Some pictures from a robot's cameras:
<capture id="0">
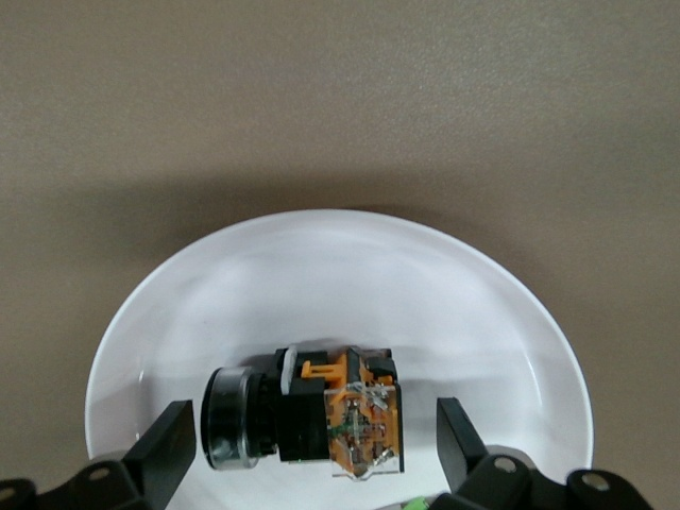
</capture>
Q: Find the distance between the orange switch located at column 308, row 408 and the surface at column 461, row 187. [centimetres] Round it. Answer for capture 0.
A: About 9 centimeters apart.
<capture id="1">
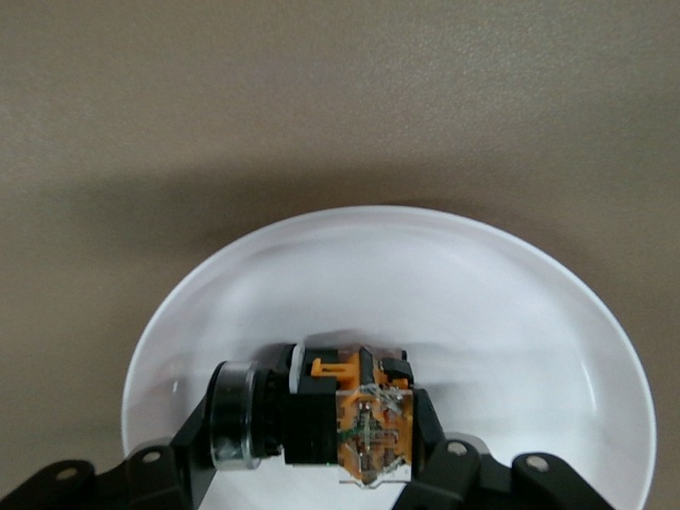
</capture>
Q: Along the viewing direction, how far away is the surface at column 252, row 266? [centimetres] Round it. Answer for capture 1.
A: 14 centimeters.
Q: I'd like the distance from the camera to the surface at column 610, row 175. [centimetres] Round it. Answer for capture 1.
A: 13 centimeters, roughly.
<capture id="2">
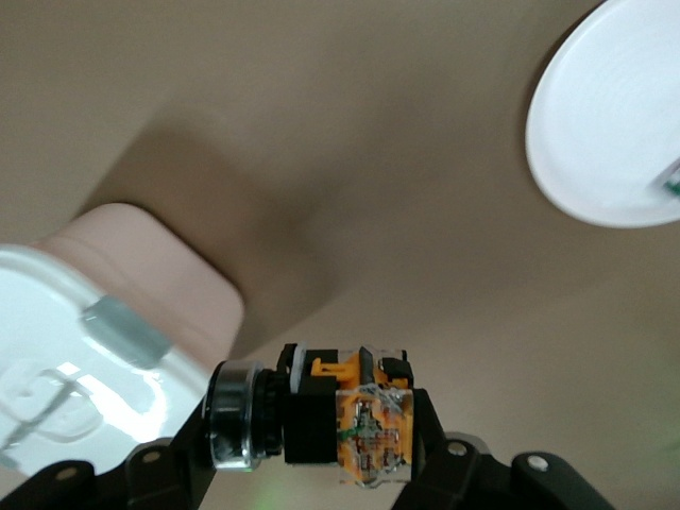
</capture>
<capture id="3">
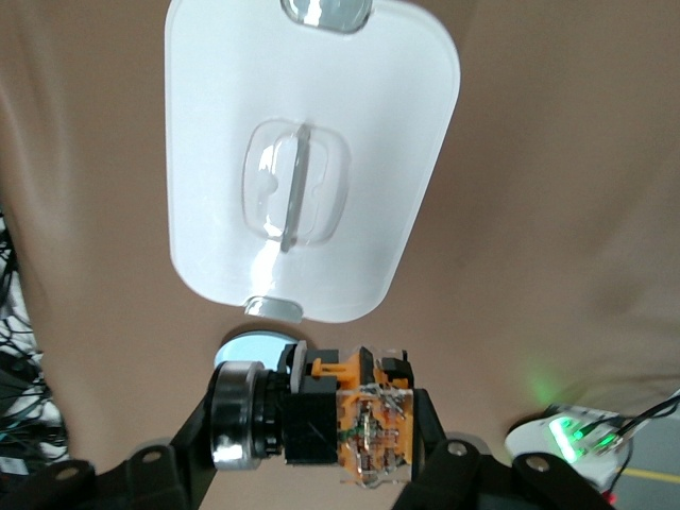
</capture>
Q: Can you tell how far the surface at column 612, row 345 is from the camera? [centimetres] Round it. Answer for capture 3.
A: That's 71 centimeters.
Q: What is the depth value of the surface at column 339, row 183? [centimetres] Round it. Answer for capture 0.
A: Depth: 15 centimeters.
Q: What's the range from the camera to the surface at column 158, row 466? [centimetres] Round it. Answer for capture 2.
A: The camera is 11 centimeters from the surface at column 158, row 466.
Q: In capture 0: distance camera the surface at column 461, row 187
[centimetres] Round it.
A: Roughly 14 centimeters.
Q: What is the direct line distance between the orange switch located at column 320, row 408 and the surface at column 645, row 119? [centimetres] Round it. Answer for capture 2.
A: I'd say 33 centimeters.
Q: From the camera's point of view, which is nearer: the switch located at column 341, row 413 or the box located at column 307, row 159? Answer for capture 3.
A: The switch is in front.
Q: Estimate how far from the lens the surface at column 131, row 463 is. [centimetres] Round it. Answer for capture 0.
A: Somewhere near 11 centimeters.
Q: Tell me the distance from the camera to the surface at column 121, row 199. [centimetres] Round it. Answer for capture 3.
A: 56 centimeters, roughly.
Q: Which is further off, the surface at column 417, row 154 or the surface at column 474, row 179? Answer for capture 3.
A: The surface at column 474, row 179 is the more distant one.
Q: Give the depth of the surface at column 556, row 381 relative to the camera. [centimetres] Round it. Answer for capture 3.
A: Approximately 77 centimeters.
